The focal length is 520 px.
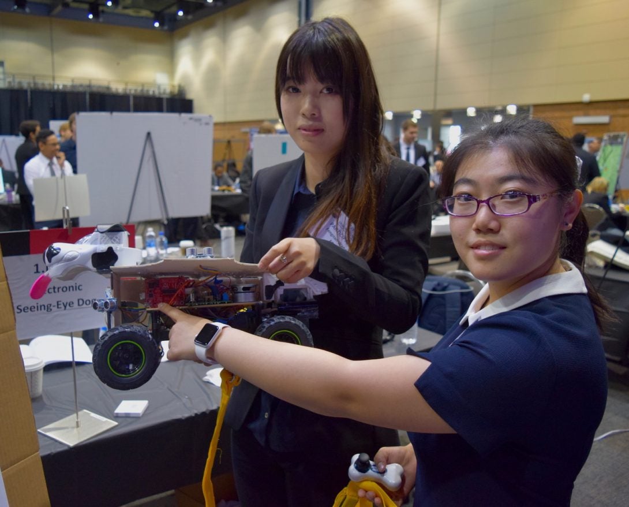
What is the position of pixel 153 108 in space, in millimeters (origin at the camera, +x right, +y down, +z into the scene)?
(-5869, -5281, 18797)

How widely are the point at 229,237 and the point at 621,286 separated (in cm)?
255

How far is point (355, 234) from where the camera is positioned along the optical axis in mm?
908

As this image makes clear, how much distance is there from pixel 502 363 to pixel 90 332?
231 centimetres

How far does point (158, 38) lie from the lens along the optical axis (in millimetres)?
19922

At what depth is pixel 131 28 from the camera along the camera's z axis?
19.3 metres

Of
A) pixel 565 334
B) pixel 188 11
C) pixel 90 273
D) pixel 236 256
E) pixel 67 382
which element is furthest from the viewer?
pixel 188 11

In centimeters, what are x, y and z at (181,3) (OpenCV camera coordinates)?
(-425, -799, 1650)

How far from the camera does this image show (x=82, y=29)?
18359 millimetres

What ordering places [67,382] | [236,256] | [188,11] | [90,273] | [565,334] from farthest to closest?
[188,11]
[236,256]
[67,382]
[90,273]
[565,334]

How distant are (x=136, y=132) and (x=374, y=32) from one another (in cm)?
1002

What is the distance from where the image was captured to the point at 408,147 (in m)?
7.00

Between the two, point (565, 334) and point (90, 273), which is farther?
point (90, 273)

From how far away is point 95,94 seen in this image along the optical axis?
1766 centimetres

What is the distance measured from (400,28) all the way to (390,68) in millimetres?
845

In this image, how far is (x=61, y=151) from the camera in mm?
6305

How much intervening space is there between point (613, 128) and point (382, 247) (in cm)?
863

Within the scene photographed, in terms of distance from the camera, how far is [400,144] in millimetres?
7160

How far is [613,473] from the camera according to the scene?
246cm

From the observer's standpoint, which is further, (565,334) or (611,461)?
(611,461)

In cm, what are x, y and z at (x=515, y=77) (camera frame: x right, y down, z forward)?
(357, -312, 917)

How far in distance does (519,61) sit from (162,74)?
1483 centimetres

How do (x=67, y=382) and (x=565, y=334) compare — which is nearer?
(x=565, y=334)
